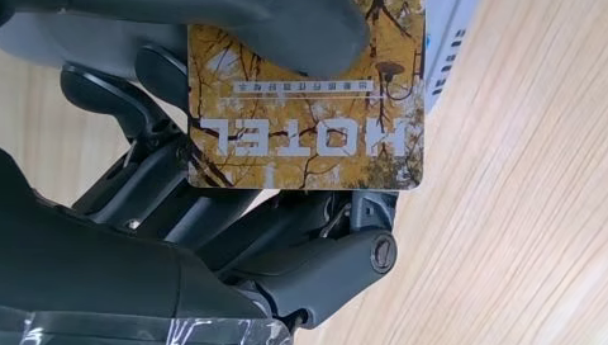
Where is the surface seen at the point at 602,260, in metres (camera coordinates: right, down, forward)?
(0.122, 0.036, 0.216)

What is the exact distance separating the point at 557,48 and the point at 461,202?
6.3cm

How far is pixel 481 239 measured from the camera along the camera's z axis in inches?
8.11

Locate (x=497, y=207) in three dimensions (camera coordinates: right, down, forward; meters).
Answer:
(0.071, 0.013, 0.197)

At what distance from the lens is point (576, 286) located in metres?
0.22

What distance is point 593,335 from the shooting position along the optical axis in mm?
244

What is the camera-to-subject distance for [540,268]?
8.53 inches

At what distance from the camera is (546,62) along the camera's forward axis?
6.41 inches

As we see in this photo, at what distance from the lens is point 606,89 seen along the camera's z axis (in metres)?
0.17

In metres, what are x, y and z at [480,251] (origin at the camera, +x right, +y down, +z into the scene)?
(0.069, 0.031, 0.210)

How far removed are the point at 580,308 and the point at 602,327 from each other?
0.065 ft

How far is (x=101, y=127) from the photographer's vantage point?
174mm

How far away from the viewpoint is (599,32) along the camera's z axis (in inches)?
6.22

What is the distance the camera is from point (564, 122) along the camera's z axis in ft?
0.58
